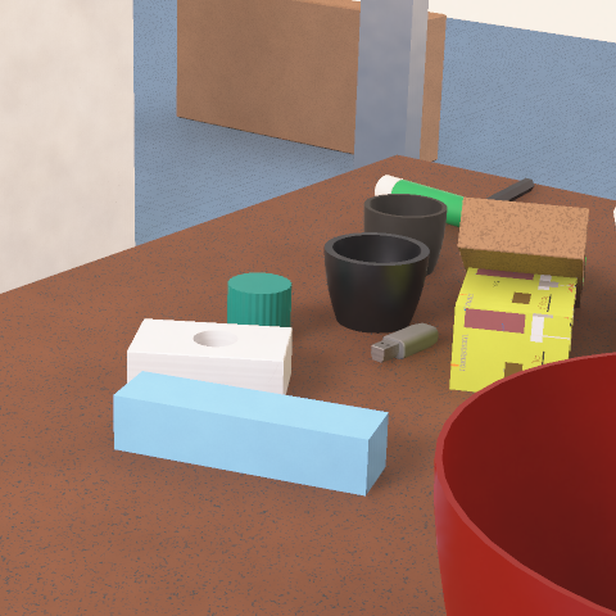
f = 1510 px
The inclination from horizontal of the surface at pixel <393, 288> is 82°.
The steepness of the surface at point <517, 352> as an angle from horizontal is 90°.
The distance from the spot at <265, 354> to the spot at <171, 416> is 0.070 meters.
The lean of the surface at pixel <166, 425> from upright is 0°.
